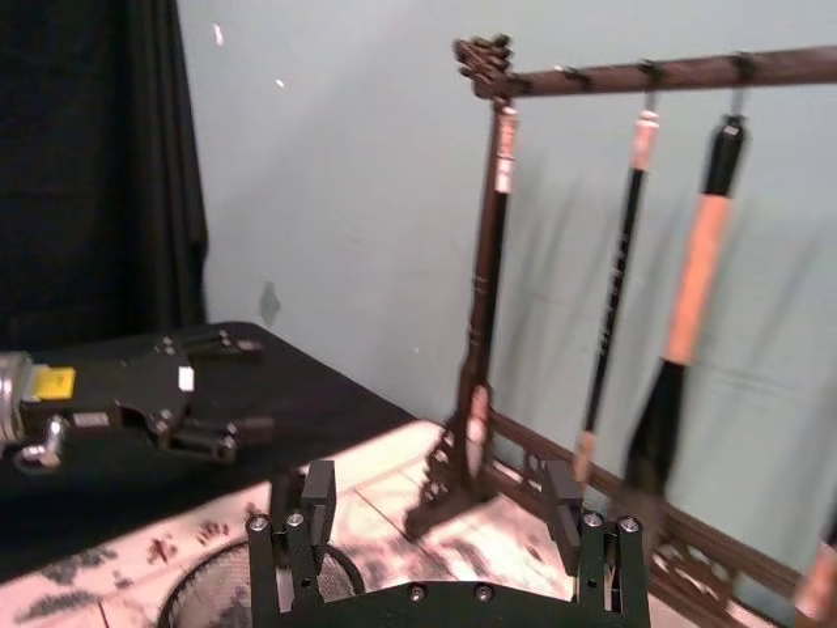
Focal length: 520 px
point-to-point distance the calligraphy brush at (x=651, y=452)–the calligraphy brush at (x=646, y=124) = 16.5 cm
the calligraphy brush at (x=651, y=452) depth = 26.4 cm
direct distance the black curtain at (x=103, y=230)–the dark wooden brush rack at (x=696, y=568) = 94.4 cm
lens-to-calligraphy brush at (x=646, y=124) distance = 25.1 cm
